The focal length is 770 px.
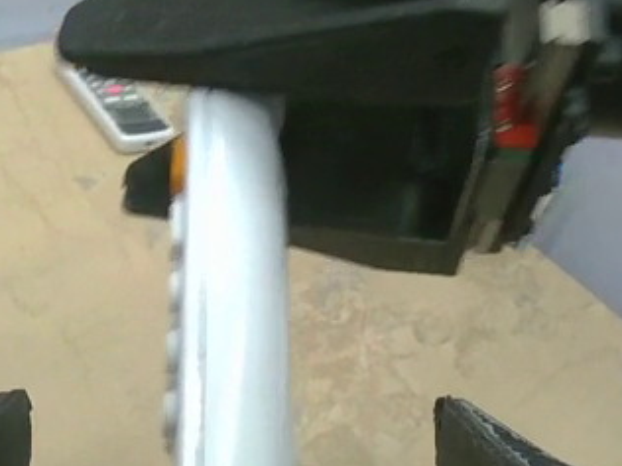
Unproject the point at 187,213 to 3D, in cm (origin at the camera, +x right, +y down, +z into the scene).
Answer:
(-2.2, -0.3, 13.5)

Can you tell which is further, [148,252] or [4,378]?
[148,252]

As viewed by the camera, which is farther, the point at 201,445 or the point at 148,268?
the point at 148,268

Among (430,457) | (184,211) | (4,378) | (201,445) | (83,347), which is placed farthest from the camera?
(430,457)

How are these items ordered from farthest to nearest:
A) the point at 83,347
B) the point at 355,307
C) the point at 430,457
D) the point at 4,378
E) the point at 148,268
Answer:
the point at 355,307 → the point at 148,268 → the point at 430,457 → the point at 83,347 → the point at 4,378

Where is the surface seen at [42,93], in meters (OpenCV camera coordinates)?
(-0.230, -0.119, 0.653)

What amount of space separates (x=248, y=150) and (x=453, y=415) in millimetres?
61

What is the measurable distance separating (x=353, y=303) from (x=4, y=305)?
0.838 ft

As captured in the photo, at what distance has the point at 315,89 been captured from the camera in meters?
0.142

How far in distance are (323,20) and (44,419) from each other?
1.194 feet

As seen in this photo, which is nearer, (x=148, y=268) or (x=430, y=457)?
(x=430, y=457)

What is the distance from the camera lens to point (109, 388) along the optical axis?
45.9cm

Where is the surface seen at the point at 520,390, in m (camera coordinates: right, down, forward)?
(0.160, 0.121, 0.587)

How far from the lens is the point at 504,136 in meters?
0.152

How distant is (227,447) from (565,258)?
696 mm

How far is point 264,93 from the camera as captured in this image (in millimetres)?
145

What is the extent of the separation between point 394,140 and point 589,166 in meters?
0.583

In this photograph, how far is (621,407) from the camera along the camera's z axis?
2.017 ft

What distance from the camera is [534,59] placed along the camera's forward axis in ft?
0.468

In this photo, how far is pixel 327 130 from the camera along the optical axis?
7.64 inches

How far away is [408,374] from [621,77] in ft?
1.361

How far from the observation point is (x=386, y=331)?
584 mm

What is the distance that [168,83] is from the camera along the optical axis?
0.478 ft
